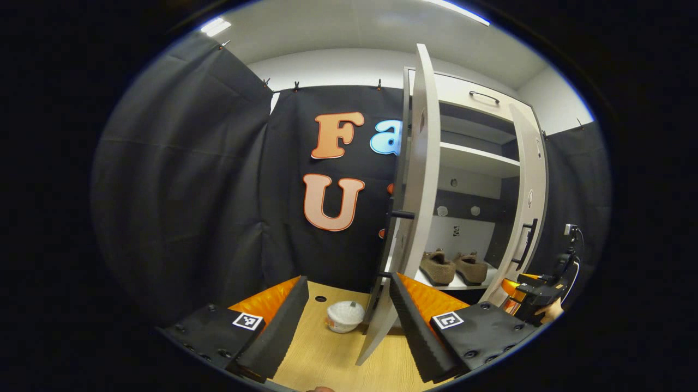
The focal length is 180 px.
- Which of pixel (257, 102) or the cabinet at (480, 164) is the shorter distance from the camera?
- the cabinet at (480, 164)
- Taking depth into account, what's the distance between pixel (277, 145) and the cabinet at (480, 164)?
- 1019 millimeters
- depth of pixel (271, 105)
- 934 millimeters
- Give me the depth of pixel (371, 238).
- 855 millimeters
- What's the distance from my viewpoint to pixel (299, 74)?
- 1022 millimeters
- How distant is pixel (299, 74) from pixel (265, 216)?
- 1248 millimeters
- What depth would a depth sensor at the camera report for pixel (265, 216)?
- 891 millimeters
